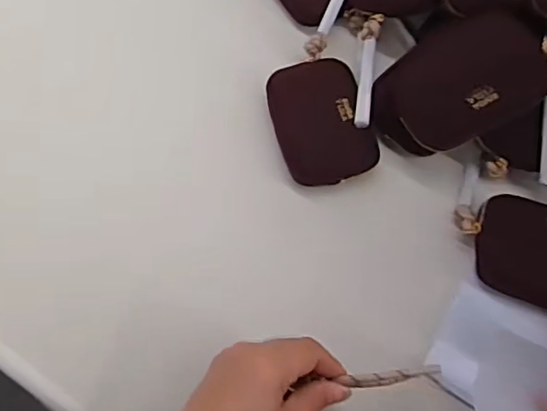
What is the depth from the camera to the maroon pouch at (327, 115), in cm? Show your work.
Edges: (298, 64), (342, 182)
Physical size across the view ≈ 11.4 cm
Size in the image = sqrt((342 - 298)^2 + (182 - 64)^2) = 126 px
Focal length ≈ 570 px
Depth = focal length * physical size / size in the image = 570 * 11.4 / 126 = 51.6 cm
